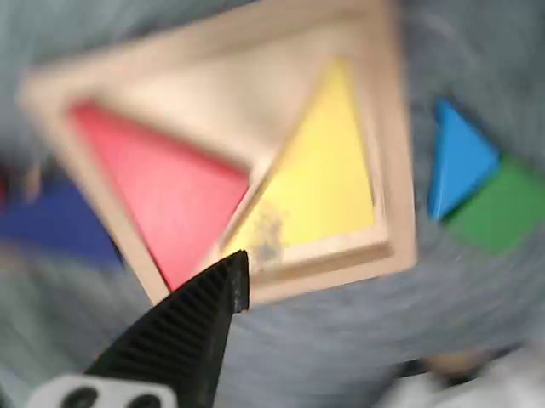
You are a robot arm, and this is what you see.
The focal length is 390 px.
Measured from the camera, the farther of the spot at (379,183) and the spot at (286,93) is the spot at (379,183).
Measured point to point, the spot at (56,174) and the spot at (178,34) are 3.3 in apart.
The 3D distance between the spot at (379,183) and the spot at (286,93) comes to 2.2 in.
